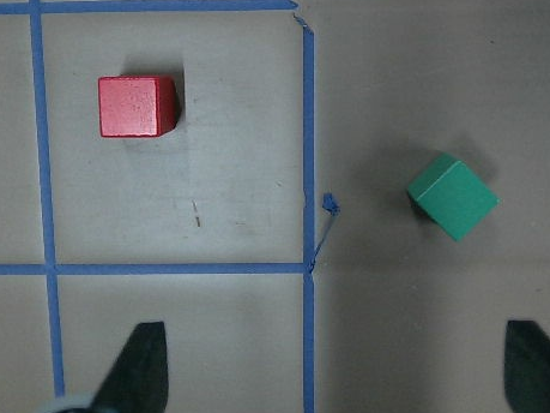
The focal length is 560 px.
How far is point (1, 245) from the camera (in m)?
0.510
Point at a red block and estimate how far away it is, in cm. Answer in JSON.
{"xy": [138, 103], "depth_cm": 44.4}
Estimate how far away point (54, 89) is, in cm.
49.4
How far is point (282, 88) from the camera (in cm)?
49.1
